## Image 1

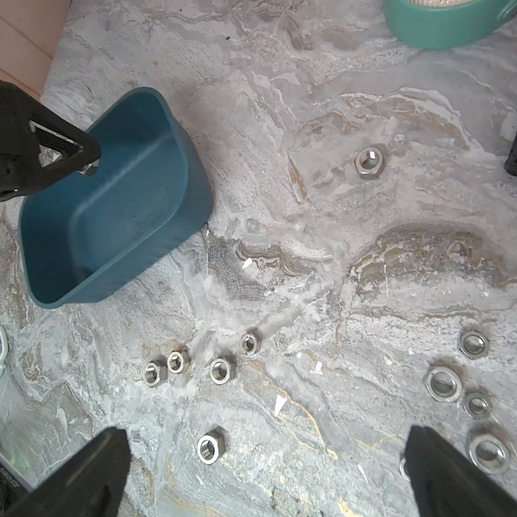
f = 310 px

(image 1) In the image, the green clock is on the right.
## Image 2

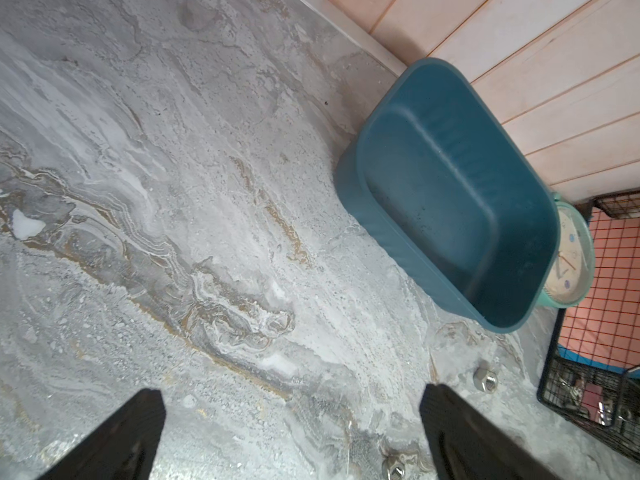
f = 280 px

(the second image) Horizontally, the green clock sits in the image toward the right.
